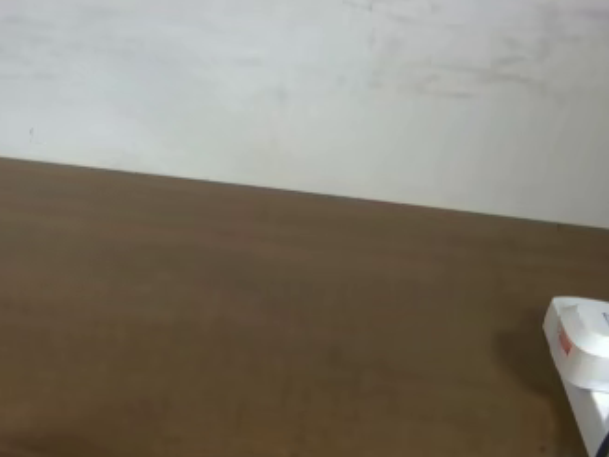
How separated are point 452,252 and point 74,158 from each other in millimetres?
403

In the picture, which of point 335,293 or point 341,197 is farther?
point 341,197

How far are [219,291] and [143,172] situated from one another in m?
0.24

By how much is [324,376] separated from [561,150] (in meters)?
0.35

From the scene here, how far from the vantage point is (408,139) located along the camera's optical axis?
592 mm

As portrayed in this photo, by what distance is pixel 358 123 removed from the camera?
0.59 meters

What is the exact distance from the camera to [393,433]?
0.34m

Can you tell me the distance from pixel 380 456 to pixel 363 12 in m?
0.38

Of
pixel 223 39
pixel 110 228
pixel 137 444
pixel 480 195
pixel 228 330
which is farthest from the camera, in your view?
pixel 480 195

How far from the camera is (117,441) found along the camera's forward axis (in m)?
0.31

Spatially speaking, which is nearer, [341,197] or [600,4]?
[600,4]

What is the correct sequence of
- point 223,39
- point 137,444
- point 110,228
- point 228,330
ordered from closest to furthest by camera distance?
point 137,444
point 228,330
point 110,228
point 223,39

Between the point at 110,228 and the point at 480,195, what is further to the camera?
the point at 480,195

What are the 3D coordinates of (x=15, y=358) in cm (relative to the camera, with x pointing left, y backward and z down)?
(18.2, -35.8, 8.1)

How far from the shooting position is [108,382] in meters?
0.35

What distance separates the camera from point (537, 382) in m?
0.39

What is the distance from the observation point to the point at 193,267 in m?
0.48

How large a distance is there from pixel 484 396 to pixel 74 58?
485 mm

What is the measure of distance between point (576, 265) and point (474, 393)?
222 millimetres

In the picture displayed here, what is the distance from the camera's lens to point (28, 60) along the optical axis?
59.5 centimetres

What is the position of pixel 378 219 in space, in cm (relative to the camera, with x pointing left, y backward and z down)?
(-6.9, -58.7, -0.8)

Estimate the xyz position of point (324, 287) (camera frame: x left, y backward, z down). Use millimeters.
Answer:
(-15, -469, 46)

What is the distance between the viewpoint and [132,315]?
41.2 cm
